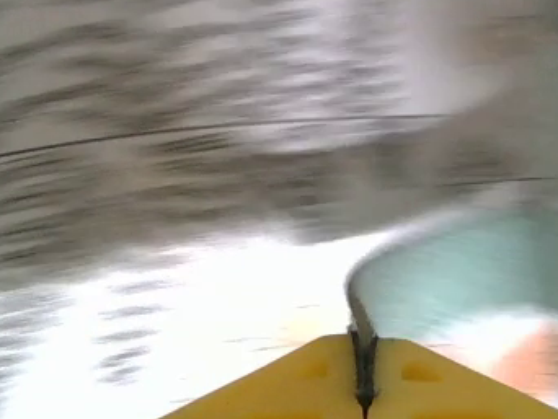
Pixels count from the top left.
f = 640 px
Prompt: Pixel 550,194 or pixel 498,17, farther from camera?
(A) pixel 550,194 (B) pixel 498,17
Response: (A) pixel 550,194

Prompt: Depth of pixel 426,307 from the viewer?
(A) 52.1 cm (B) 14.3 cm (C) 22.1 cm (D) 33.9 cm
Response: (B) 14.3 cm

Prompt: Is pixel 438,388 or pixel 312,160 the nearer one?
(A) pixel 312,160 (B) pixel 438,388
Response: (B) pixel 438,388

